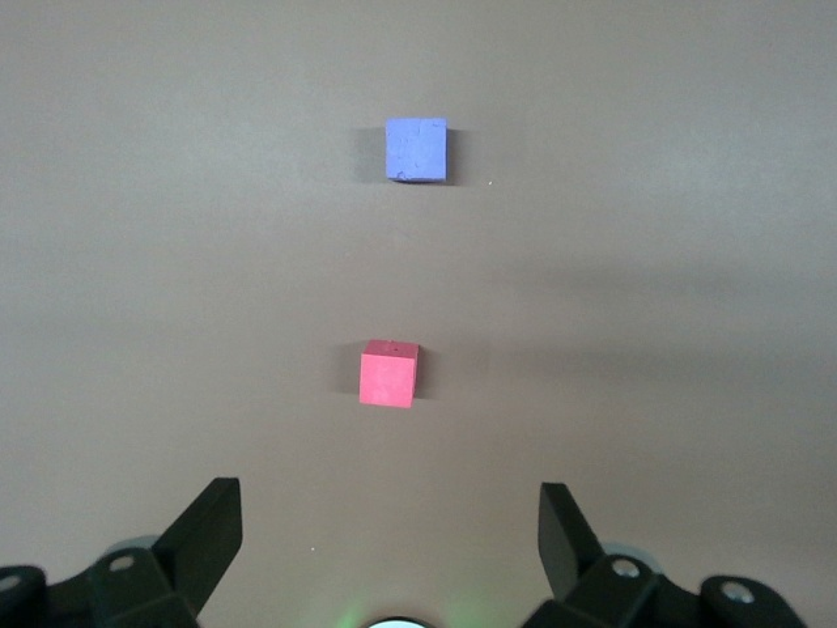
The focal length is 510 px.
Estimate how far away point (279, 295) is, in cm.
61.4
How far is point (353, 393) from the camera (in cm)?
63.8
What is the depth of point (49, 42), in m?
0.563
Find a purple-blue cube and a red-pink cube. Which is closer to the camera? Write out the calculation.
Purple-blue cube: pixel (416, 140), depth ~ 51.1 cm
Red-pink cube: pixel (387, 360), depth ~ 56.6 cm
Comparison: 51.1 < 56.6
Closer: purple-blue cube
